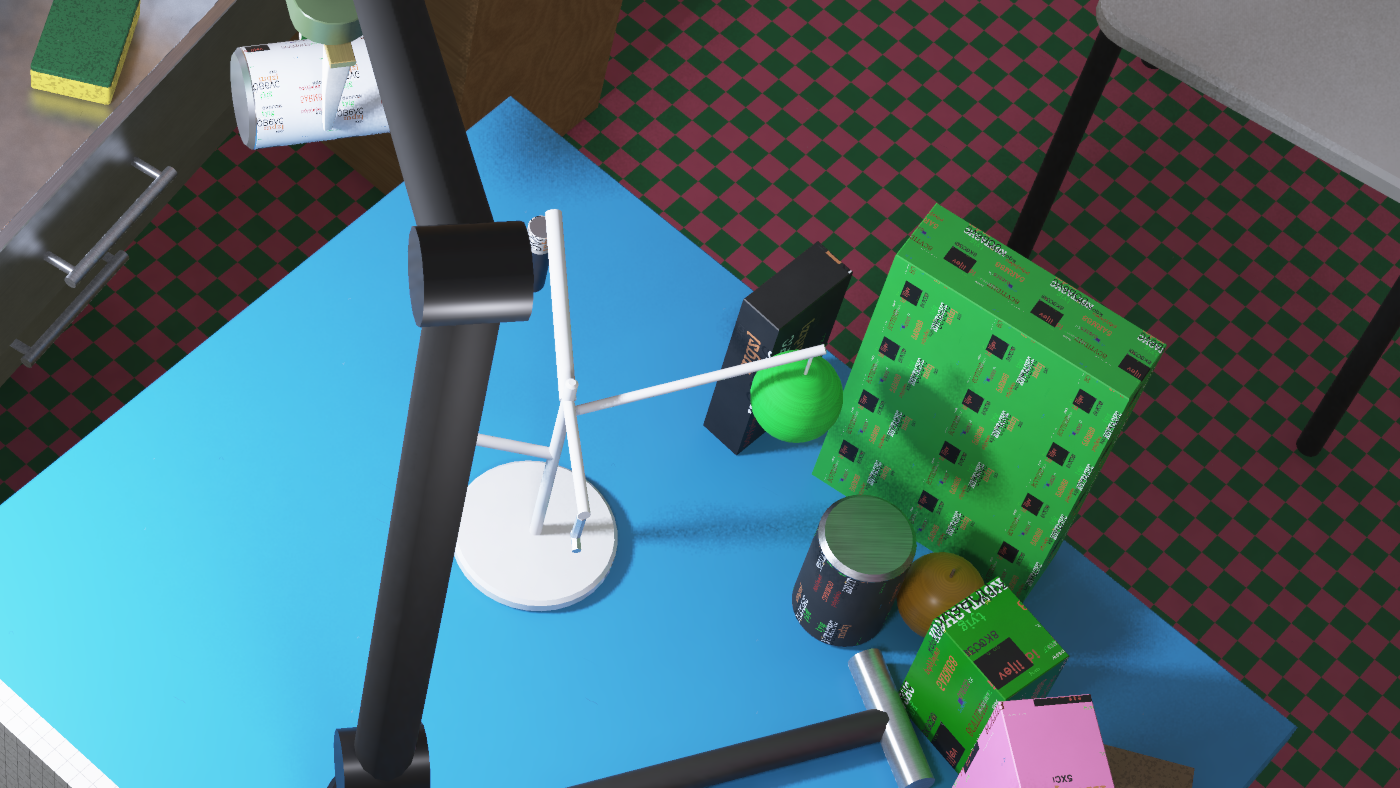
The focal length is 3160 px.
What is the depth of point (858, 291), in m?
3.474
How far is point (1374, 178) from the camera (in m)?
3.093
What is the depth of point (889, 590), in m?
2.324
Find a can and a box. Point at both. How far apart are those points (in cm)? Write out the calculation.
Can: pixel (853, 570), depth ~ 230.0 cm
Box: pixel (984, 400), depth ~ 227.8 cm
Gap across the image ~ 15.5 cm
Depth gap = 230.0 - 227.8 = 2.2 cm
Straight-line distance = sqrt(gap across the image**2 + depth gap**2) = sqrt(15.5**2 + 2.2**2) = 15.7 cm
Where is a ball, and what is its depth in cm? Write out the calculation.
Pixel: (797, 399)
Edge pixels: (753, 413), (842, 391)
Apparent size = sqrt((842 - 753)**2 + (413 - 391)**2) = 92 px
Actual size ~ 6.5 cm
Depth = focal length * actual size / apparent size = 3160 * 6.5 / 92 = 223.3 cm
